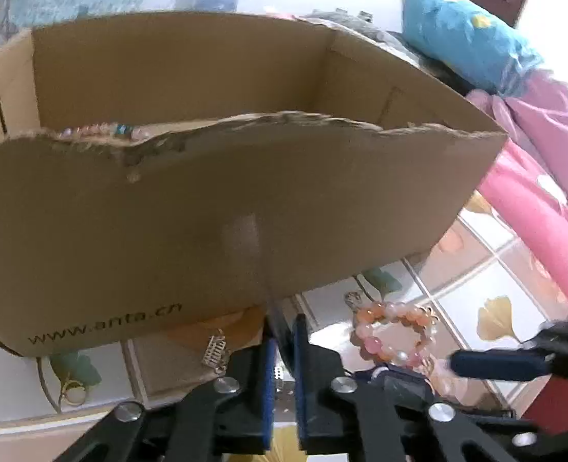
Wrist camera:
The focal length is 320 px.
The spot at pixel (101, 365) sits 5 inches from the camera.
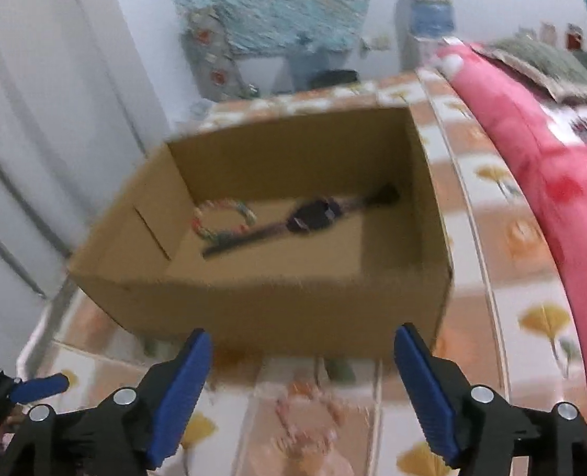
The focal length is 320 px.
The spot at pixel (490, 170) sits 13 inches from the camera.
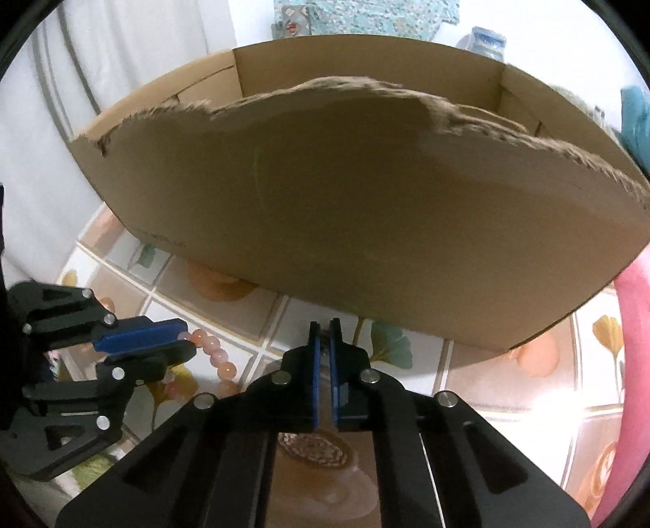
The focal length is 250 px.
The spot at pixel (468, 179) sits 2 inches from the camera.
